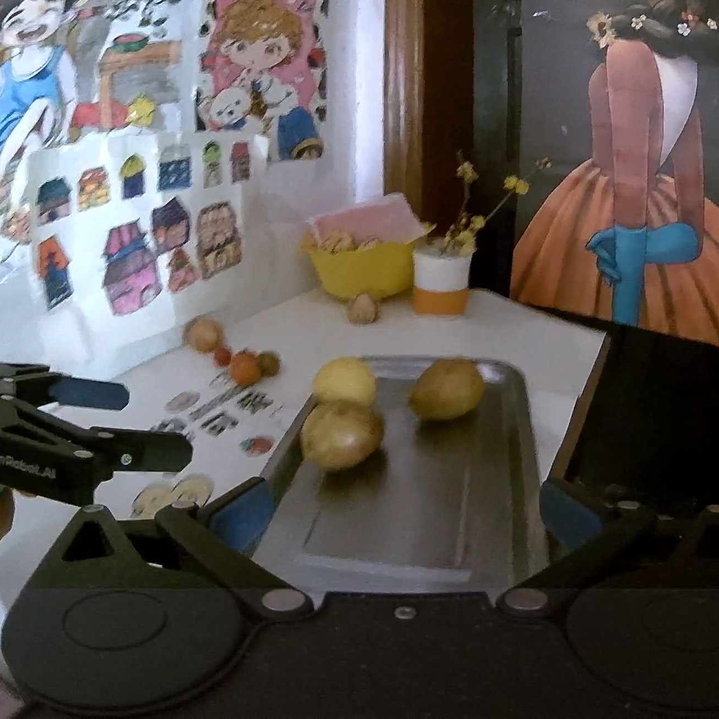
Comparing the oval yellow-green fruit at [448, 390] and the metal tray at [442, 510], the smaller distance from the camera belongs to the metal tray.
Measured across, the oval yellow-green fruit at [448, 390] comes to 66 mm.
